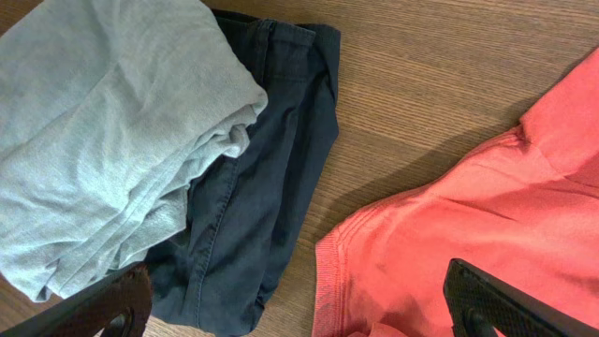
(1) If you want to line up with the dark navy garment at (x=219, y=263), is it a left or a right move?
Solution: left
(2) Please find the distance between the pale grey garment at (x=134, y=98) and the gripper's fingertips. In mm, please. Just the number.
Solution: 150
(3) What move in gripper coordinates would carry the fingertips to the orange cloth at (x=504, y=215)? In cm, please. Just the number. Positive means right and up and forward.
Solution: (14.3, -5.0, 10.5)
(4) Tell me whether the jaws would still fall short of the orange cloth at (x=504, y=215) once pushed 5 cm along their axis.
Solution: Yes.
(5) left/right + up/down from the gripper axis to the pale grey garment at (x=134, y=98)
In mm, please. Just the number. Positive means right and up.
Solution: (-99, 31)
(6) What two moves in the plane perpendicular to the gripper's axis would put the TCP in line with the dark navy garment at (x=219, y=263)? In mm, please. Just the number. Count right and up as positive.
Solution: (-55, -77)
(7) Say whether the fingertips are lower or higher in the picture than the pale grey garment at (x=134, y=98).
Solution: Lower.
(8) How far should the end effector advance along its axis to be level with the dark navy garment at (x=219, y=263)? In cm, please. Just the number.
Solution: 8.7
